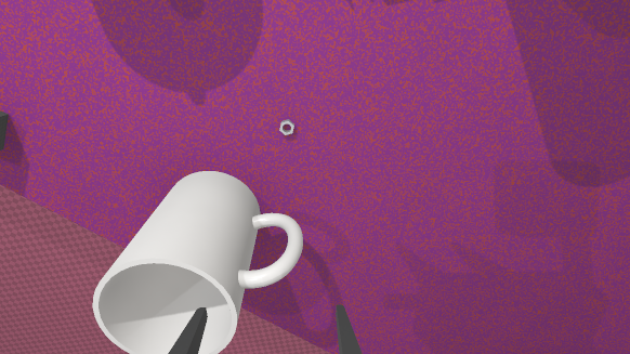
<question>Can you tell me whether the spot at pixel x=86, y=260 or the nut @ x=285, y=131 is closer to the camera?</question>
<answer>The nut @ x=285, y=131.</answer>
<question>Can you tell me whether the spot at pixel x=595, y=93 or the mug @ x=199, y=243 is closer to the camera?</question>
<answer>The mug @ x=199, y=243.</answer>
<question>Can you tell me whether the spot at pixel x=127, y=35 or the spot at pixel x=500, y=335 is closer to the camera?</question>
<answer>The spot at pixel x=127, y=35.</answer>
<question>Can you tell me whether the spot at pixel x=168, y=132 or the spot at pixel x=379, y=280 is closer to the camera?</question>
<answer>The spot at pixel x=168, y=132.</answer>
<question>i need the depth for the spot at pixel x=622, y=89
I need it in inches.</question>
<answer>Approximately 10.0 in.</answer>
<question>Straight-line distance, the nut @ x=285, y=131 to the mug @ x=199, y=243 (inches)?</question>
<answer>Approximately 4.1 in.</answer>
<question>what's the real distance the spot at pixel x=622, y=89 to the spot at pixel x=595, y=93
I need it in inches.</question>
<answer>Approximately 0.7 in.</answer>
